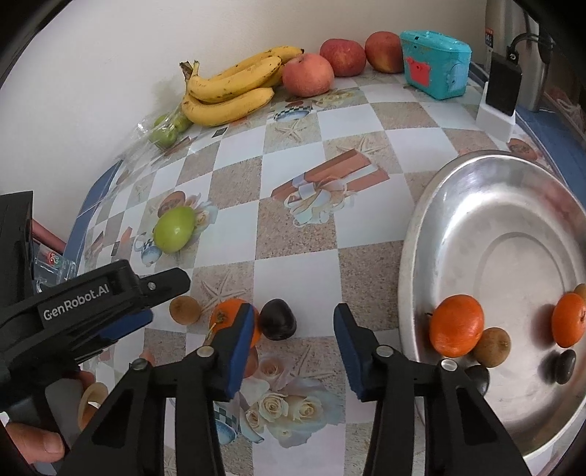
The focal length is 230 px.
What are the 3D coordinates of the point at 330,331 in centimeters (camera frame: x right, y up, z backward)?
(2.6, -5.2, -13.8)

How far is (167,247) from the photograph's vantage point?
192 millimetres

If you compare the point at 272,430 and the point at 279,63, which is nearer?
the point at 272,430

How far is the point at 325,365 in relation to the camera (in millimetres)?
130

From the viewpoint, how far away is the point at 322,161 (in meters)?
0.198

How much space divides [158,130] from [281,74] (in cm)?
22.7

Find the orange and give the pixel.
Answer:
(229, 315)

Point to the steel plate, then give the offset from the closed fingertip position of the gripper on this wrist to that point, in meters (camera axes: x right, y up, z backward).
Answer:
(458, 205), offset (0.122, 0.071, 0.000)

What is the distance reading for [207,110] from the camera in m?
0.281

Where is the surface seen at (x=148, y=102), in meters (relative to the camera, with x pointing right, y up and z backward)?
(-0.329, 0.344, -0.352)

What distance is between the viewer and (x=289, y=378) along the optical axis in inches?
5.24

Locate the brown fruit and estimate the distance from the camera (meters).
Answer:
[184, 309], 0.158 meters

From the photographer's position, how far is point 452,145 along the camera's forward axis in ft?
0.526

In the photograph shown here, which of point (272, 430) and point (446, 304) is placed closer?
point (446, 304)

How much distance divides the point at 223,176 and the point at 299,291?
16.1cm

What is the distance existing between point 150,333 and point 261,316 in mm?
140

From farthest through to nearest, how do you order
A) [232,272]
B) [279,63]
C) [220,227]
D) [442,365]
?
[279,63]
[220,227]
[232,272]
[442,365]

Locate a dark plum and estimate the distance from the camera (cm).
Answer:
[277,319], 13.1 cm

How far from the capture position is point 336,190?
181 millimetres

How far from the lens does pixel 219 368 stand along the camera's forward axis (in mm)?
70

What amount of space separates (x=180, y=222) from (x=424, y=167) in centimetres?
22.9
